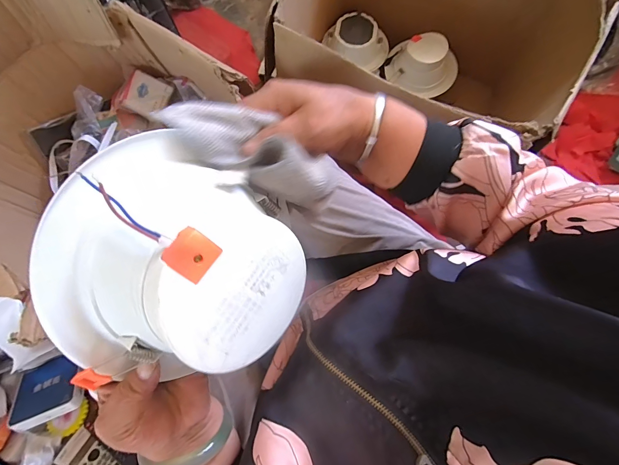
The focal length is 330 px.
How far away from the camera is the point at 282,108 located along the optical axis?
256mm

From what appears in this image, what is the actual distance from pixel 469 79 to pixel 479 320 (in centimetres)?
98.2

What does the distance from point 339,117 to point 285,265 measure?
12.7cm

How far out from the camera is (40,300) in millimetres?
188

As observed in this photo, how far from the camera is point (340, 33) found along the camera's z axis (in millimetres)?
897

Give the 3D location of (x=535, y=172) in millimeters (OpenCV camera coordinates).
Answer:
(201, -53, 303)

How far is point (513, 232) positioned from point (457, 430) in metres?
0.170

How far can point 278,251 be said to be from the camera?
208 millimetres

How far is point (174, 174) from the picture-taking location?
8.66 inches

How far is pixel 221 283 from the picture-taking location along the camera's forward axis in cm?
18.6

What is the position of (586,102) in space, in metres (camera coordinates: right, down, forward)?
(0.751, -0.351, 0.924)

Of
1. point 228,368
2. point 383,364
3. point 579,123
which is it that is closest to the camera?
point 228,368

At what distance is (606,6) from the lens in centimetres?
58.9

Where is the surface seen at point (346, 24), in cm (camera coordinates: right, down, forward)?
(9.8, -55.4, 89.9)

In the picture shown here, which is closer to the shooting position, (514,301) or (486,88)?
(514,301)

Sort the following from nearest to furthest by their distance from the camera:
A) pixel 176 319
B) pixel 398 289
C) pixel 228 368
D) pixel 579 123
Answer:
1. pixel 176 319
2. pixel 228 368
3. pixel 398 289
4. pixel 579 123

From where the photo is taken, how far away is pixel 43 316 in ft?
0.623

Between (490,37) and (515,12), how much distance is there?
0.252ft

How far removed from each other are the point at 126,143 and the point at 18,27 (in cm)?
61.1

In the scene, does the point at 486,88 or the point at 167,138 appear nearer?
the point at 167,138

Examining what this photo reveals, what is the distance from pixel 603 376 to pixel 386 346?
4.44 inches

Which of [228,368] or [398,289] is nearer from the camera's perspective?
[228,368]

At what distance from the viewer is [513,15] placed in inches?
31.18
